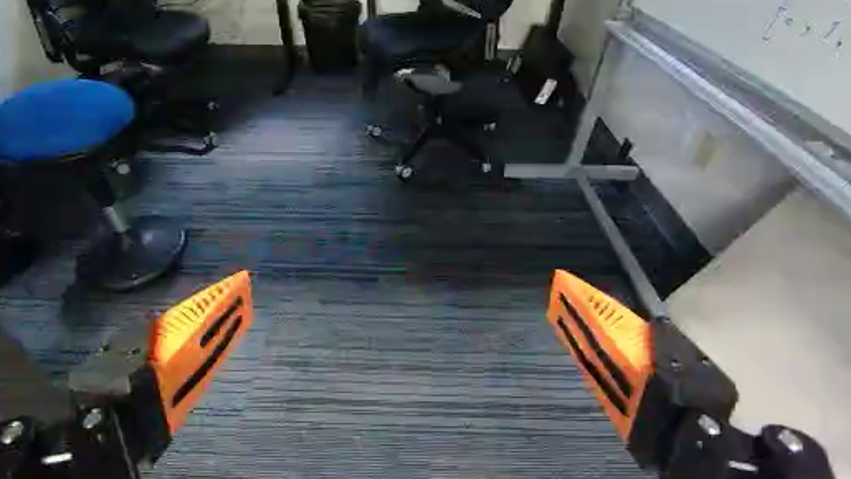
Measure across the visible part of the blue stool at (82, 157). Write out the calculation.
Real size ~ 59.1 cm
Opposite edges: (29, 88), (168, 270)
Apparent size = sqrt((168 - 29)**2 + (270 - 88)**2) = 229 px
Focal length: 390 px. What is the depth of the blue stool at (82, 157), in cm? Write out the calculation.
Distance = focal length * real size / apparent size = 390 * 59.1 / 229 = 100.7 cm
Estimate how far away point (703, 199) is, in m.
1.248
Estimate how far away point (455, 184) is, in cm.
163.5
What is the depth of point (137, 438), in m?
0.109
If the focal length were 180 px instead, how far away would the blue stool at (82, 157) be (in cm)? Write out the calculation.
Distance = focal length * real size / apparent size = 180 * 59.1 / 229 = 46.5 cm
